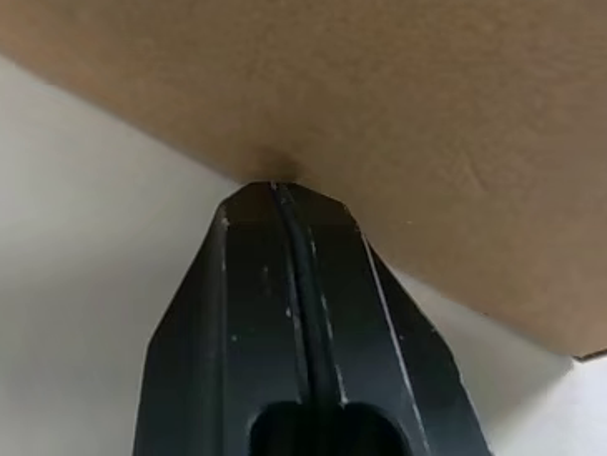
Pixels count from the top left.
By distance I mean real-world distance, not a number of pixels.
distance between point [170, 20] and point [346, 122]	2.5 centimeters
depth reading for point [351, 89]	7.7 centimeters
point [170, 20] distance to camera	7.5 centimeters
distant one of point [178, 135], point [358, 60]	Point [178, 135]
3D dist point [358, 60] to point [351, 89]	0.5 centimeters
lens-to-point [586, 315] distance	11.1 centimeters
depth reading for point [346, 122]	8.2 centimeters
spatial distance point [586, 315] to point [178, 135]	7.0 centimeters
